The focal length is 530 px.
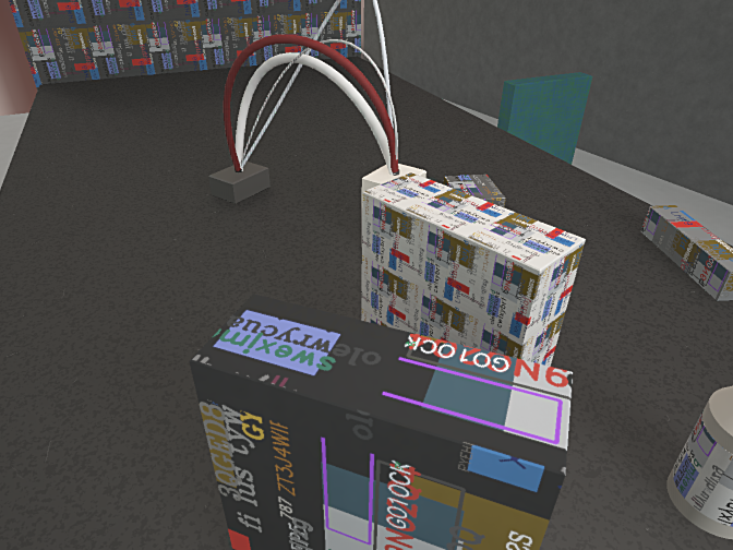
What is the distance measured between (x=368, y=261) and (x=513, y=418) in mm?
246

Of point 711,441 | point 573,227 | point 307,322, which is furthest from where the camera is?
point 573,227

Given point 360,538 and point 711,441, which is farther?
point 711,441

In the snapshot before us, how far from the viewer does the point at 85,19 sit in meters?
1.485

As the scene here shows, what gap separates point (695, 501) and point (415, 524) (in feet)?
0.910

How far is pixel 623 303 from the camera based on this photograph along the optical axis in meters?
0.655

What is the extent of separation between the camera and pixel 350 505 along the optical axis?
0.268m

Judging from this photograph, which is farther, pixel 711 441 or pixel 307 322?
pixel 711 441

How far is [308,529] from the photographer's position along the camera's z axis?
0.296 meters

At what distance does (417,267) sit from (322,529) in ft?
0.655

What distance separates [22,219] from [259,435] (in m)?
0.759

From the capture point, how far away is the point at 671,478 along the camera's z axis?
438 millimetres

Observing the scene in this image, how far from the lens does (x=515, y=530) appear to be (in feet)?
0.762

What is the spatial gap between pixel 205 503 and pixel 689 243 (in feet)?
2.159

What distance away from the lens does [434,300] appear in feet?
1.349

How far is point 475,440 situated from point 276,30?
68.97 inches

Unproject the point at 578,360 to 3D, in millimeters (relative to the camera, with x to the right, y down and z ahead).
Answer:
(225, 91, 569)

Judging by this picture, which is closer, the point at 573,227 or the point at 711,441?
the point at 711,441

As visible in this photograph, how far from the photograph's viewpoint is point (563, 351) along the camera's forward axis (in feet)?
1.905

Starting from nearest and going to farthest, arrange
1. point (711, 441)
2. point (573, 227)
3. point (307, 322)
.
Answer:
point (307, 322)
point (711, 441)
point (573, 227)

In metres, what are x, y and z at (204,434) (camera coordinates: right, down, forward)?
(-0.148, 0.146, 0.478)

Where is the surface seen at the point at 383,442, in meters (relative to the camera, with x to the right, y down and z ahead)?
(0.007, 0.074, 0.233)

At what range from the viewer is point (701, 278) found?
0.686 metres
